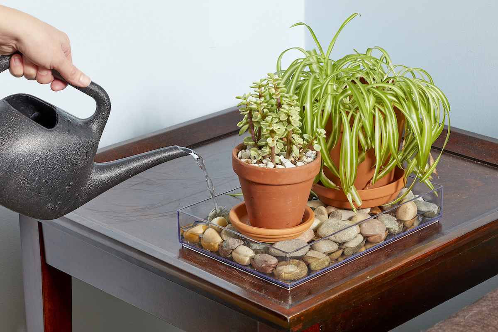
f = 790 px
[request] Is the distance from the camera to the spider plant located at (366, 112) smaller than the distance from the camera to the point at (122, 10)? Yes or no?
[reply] Yes
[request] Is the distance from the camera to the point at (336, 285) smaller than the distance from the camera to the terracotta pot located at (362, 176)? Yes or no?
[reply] Yes
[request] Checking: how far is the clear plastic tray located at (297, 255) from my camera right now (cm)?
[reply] 101.8 cm
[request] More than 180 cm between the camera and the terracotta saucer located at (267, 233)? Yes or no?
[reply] No
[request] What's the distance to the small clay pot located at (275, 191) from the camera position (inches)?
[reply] 41.7 in
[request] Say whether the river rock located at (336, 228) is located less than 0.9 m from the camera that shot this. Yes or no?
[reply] No
